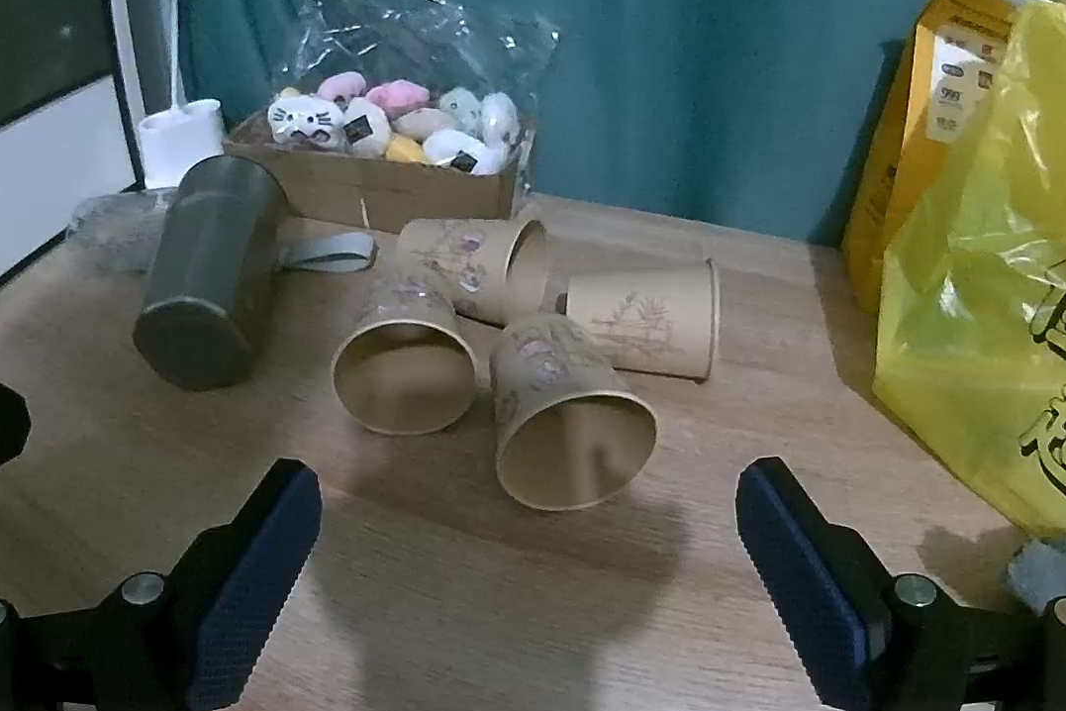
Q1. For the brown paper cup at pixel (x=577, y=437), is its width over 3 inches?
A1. Yes.

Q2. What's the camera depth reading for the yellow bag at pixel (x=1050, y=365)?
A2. 10.1 inches.

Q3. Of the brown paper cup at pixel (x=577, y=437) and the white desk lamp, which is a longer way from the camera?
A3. The white desk lamp.

